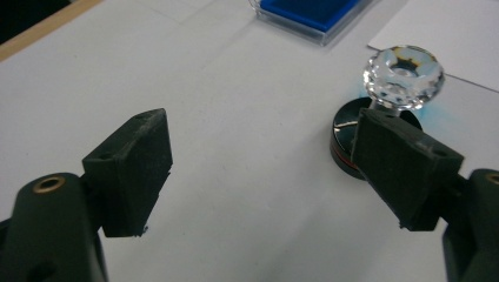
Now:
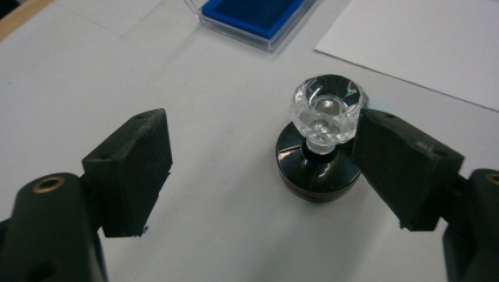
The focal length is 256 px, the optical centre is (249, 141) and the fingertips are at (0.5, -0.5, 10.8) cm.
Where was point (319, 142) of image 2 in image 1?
[390, 105]
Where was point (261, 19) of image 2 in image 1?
[318, 14]
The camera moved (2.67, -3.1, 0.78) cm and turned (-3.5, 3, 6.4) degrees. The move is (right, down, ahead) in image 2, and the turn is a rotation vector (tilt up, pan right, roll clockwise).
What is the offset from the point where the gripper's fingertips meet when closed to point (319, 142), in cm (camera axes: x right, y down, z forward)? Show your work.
Same point in image 1: (390, 105)
Lens distortion: small
With the camera's turn undone = (390, 105) rotated by (3.5, -3, -6.4) degrees = (369, 75)
Shift in y = 75 - 142 = -67 px
Pixels from centre = 75 - 141 = -66 px
Depth = (focal length * move down - pixels from centre * move ahead) / shift = (256 * (-3.1) - (-66) * 0.78) / (-67) = (-793.6 - (-51.48)) / (-67) = -742.12 / (-67) = 11.1 cm
Right of the camera = (x - centre x) * depth / focal length = (319 - 249) * 11.1 / 256 = 3.0 cm
Down from the camera = (y - centre y) * depth / focal length = (142 - 141) * 11.1 / 256 = 0.0 cm
Offset = (right, down, depth) - fingertips = (3.0, 0.0, 11.1) - (0.5, -0.5, 10.8) = (2.5, 0.5, 0.3) cm
Is that point where the fingertips would close? maybe
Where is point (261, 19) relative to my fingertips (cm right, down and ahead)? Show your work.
Same point in image 1: (318, 14)
Lens distortion: small
With the camera's turn undone = (318, 14) rotated by (3.5, -3, -6.4) degrees = (290, -11)
Shift in y = -11 - 19 = -30 px
Pixels from centre = -11 - 141 = -152 px
Depth = (focal length * move down - pixels from centre * move ahead) / shift = (256 * (-3.1) - (-152) * 0.78) / (-30) = (-793.6 - (-118.56)) / (-30) = -675.04 / (-30) = 22.5 cm
Right of the camera = (x - centre x) * depth / focal length = (261 - 249) * 22.5 / 256 = 1.1 cm
Down from the camera = (y - centre y) * depth / focal length = (19 - 141) * 22.5 / 256 = -10.7 cm
Offset = (right, down, depth) - fingertips = (1.1, -10.7, 22.5) - (0.5, -0.5, 10.8) = (0.6, -10.2, 11.7) cm
Is that point where the fingertips would close? no
